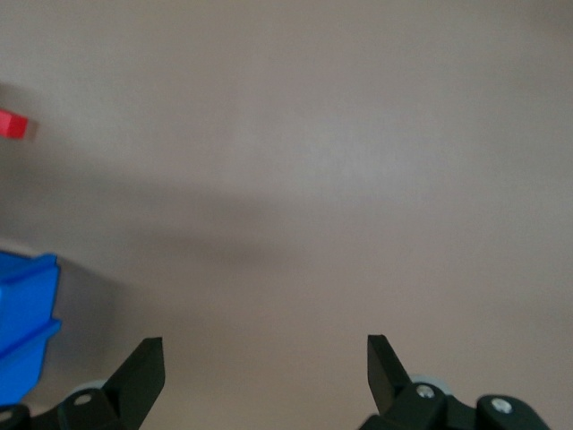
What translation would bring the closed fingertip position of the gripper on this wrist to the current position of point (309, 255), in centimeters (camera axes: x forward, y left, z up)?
(42.3, -4.6, -0.7)

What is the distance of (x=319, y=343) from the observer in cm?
60.7

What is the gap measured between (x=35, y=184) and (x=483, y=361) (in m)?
0.832

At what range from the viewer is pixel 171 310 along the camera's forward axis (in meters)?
0.602

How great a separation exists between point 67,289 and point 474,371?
28.82 inches

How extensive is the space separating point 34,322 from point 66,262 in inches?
4.02

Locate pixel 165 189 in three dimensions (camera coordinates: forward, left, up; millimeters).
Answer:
(575, 206, 45)

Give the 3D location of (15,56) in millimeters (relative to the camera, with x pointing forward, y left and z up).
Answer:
(551, 437, 256)

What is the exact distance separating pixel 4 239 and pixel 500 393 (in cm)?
91.0

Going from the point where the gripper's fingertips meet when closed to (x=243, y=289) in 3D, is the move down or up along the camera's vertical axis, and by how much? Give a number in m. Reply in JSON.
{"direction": "down", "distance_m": 0.066}

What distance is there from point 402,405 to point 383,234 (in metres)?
0.498

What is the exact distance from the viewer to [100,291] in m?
0.599

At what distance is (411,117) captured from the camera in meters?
0.556

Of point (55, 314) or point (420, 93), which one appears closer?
point (420, 93)

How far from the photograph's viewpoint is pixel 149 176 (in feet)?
1.879

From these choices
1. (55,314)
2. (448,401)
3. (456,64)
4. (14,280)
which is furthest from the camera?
(55,314)

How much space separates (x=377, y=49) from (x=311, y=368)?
54.7cm

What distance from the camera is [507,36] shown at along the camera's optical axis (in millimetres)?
538

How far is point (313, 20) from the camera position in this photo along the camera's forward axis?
538 mm

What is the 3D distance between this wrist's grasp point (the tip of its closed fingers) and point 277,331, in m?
0.463

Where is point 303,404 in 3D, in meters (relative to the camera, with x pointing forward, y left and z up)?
(0.621, -0.027, -0.339)

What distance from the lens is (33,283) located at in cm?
52.9

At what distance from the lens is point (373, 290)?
593 millimetres

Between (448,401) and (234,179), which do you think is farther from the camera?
(234,179)

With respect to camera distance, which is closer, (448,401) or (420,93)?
(448,401)

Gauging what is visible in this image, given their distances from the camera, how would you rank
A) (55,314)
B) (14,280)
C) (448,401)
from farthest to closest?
(55,314)
(14,280)
(448,401)

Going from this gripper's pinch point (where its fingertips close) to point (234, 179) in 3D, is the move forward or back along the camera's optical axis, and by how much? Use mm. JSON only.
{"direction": "forward", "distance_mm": 408}
